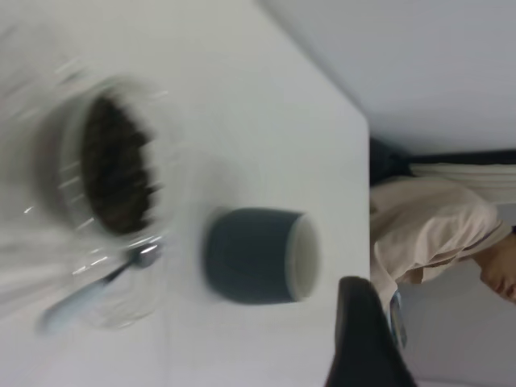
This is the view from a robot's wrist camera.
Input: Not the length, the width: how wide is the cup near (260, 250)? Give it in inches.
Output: about 4.4 in
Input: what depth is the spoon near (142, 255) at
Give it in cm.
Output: about 38.2 cm
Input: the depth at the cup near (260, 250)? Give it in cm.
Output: about 43.4 cm
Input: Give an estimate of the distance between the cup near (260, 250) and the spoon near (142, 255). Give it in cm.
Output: about 10.5 cm
